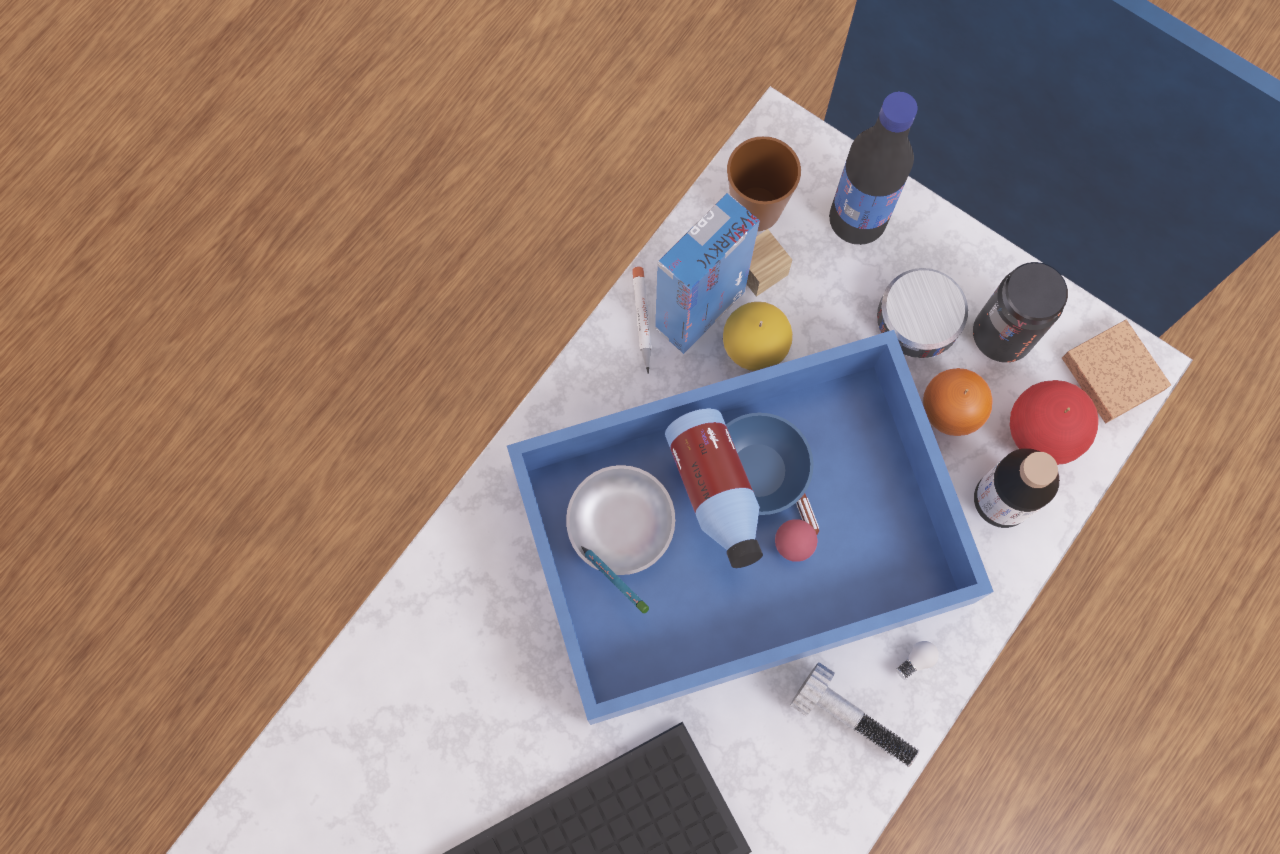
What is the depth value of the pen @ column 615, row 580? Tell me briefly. Its depth is about 1.23 m.
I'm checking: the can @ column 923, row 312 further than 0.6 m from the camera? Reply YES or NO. YES
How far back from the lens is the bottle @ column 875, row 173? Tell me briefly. Roughly 1.25 m from the viewpoint.
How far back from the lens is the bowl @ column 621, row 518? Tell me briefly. I'd say 1.29 m.
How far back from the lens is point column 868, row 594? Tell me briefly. Approximately 1.29 m.
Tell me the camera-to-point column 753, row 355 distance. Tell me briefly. The depth is 1.30 m.
